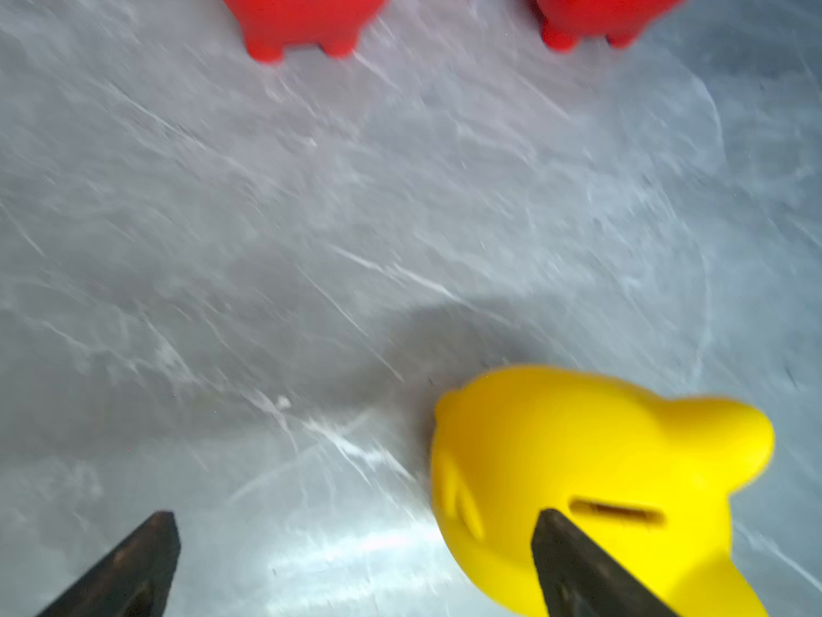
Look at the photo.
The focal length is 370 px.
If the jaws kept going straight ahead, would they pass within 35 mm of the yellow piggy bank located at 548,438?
No.
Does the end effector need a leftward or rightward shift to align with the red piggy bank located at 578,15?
Hmm, right.
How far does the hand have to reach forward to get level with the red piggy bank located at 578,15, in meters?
Around 0.226 m to go.
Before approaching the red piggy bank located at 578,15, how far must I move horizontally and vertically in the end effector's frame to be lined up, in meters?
Go 0.138 m right and 0.143 m up.
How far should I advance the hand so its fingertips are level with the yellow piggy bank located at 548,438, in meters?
0.041 m forward.
